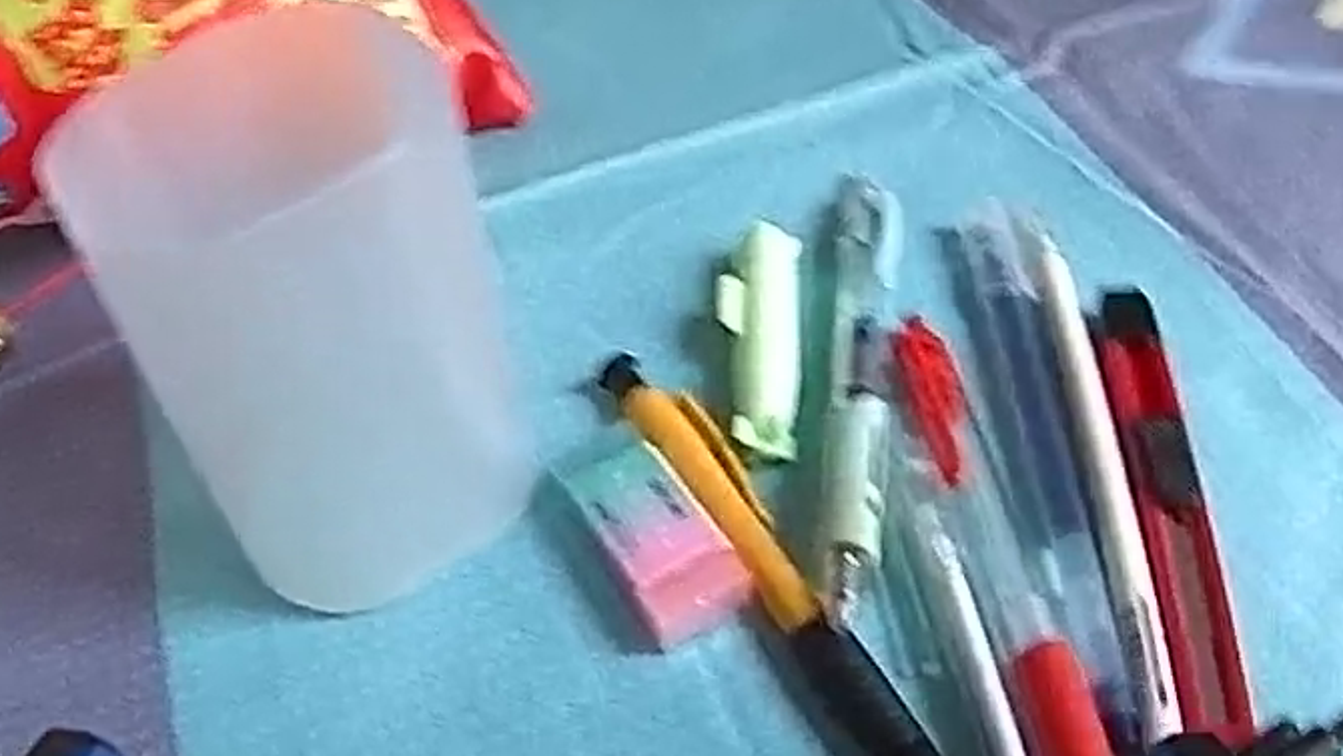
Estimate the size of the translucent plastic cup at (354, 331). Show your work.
Physical size ≈ 11.2 cm
Edges: (195, 37), (472, 550)
Size in the image = √((472 - 195)² + (550 - 37)²) = 583 px
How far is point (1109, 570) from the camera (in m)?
0.218
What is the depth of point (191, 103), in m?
0.212
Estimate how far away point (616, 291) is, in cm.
29.3
